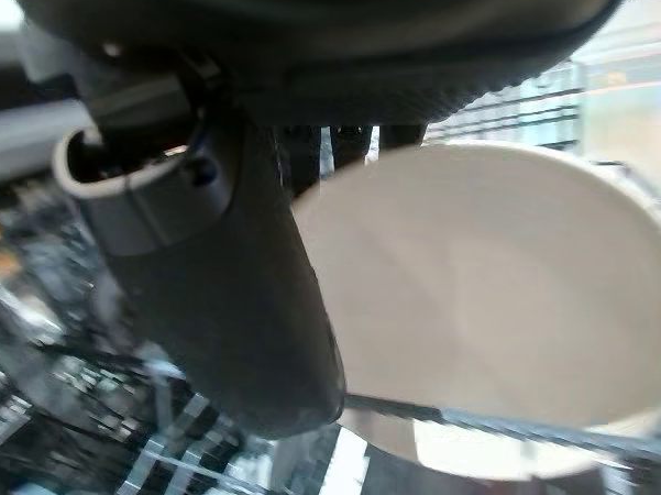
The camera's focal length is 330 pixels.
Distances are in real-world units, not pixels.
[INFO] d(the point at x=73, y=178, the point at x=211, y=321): 3.2 centimetres
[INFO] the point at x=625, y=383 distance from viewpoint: 14.2 centimetres
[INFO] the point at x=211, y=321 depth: 6.4 centimetres
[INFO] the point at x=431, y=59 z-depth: 5.1 centimetres
